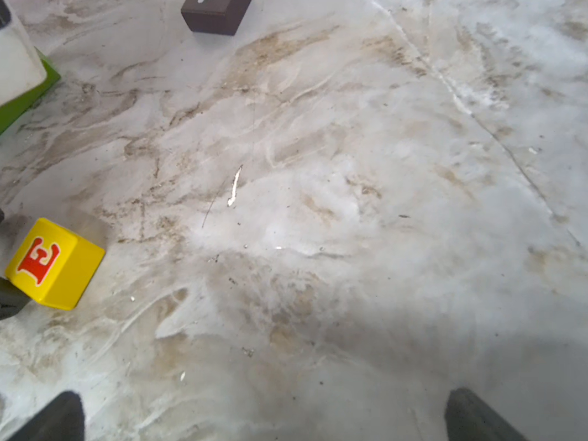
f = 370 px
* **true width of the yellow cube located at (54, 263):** 3.3 cm.
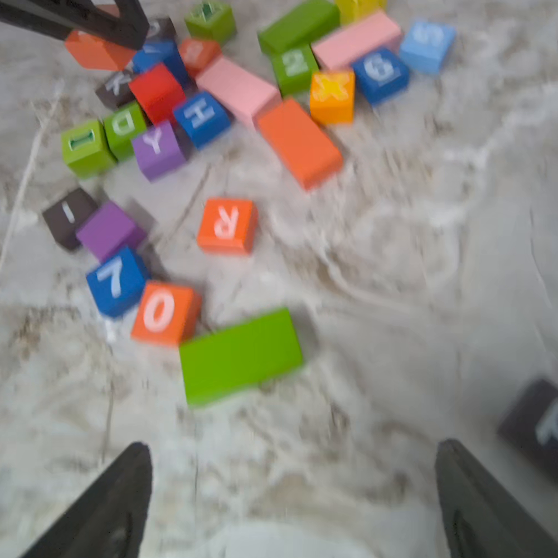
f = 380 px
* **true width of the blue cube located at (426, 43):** 3.1 cm.
